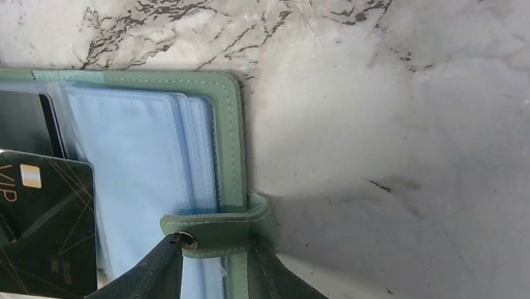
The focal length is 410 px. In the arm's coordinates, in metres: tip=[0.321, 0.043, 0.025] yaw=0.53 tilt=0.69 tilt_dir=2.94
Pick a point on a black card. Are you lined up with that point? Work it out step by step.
Black card: at (43, 193)
Spot straight below the gripper: (215, 243)
Gap right in the picture ≈ -0.087 m
Gap up in the picture ≈ 0.004 m
Picture right, in the arm's axes = (cos(yaw), sin(yaw)) = (cos(0.53), sin(0.53)) = (0.863, 0.506)
Picture up, in the arm's axes = (-sin(yaw), cos(yaw)) = (-0.506, 0.863)
Move = gap right * picture right + gap up * picture up = -0.087 * (0.863, 0.506) + 0.004 * (-0.506, 0.863) = (-0.077, -0.041) m
Goal = tip + move = (0.321, 0.043) + (-0.077, -0.041) = (0.244, 0.002) m
Distance to move = sqrt((-0.077)^2 + (-0.041)^2) = 0.087 m
Lined up (within 0.02 m)? 0.087 >= 0.02, so no
